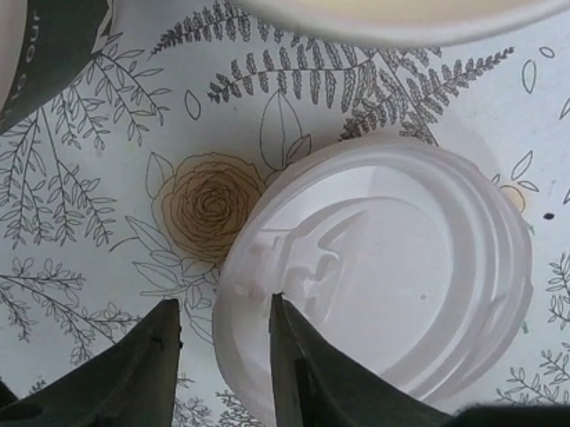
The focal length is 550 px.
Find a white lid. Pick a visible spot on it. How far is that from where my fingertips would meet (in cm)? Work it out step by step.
Where the fingertips would meet: at (223, 311), depth: about 14.9 cm
White lid: at (389, 241), depth: about 16.9 cm
Forward = object depth - fingertip depth = 16.9 - 14.9 = 2.0 cm
Right of the fingertips: about 5.1 cm
Down from the fingertips: about -1.9 cm
Total distance = sqrt(forward^2 + right^2 + down^2) = sqrt(2.0^2 + 5.1^2 + (-1.9)^2) = 5.8 cm
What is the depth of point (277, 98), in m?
0.173
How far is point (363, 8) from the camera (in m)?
0.067
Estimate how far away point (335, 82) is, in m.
0.171
